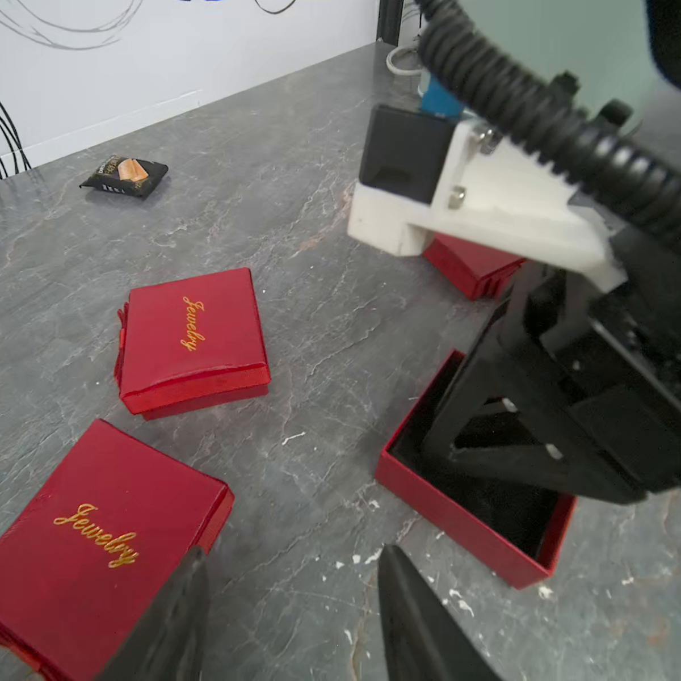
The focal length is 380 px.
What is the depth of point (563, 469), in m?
0.14
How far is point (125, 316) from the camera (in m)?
0.25
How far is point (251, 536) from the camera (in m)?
0.20
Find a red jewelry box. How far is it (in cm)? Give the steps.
Location: (190, 358)
Opposite edges: (118, 358), (261, 331)
Apparent size = √((261 - 118)² + (358 - 331)²) = 146 px
True size ≈ 8.7 cm
Depth = focal length × true size / apparent size = 380 × 8.7 / 146 = 22.6 cm
